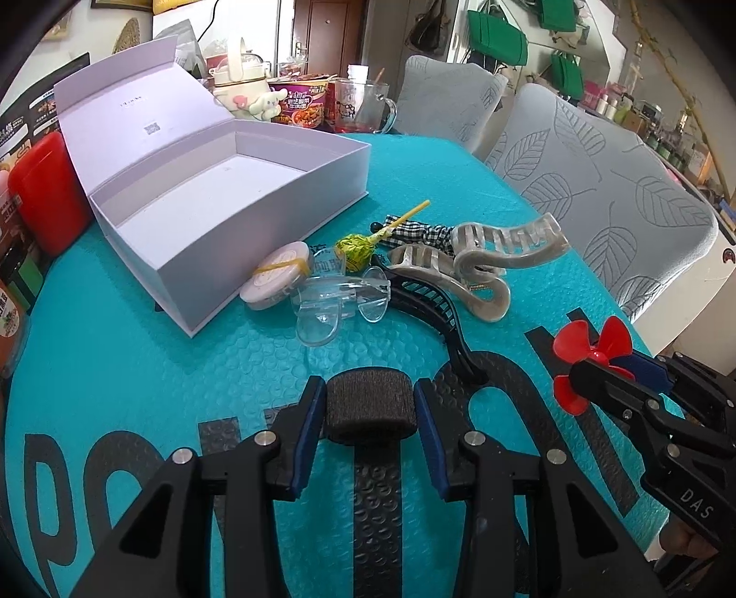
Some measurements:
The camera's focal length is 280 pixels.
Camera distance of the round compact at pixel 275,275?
Approximately 6.3 inches.
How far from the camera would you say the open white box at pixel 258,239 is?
Maybe 6.9 inches.
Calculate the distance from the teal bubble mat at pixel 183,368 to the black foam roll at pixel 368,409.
Roughly 4.6 inches.
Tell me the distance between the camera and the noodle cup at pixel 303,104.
15.6 inches from the camera.
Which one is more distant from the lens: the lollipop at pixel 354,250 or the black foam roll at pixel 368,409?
I think the lollipop.
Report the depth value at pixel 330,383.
4.6 inches or so.
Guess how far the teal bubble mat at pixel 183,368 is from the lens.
Around 5.6 inches.
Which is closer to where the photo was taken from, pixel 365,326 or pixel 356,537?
It's pixel 356,537.
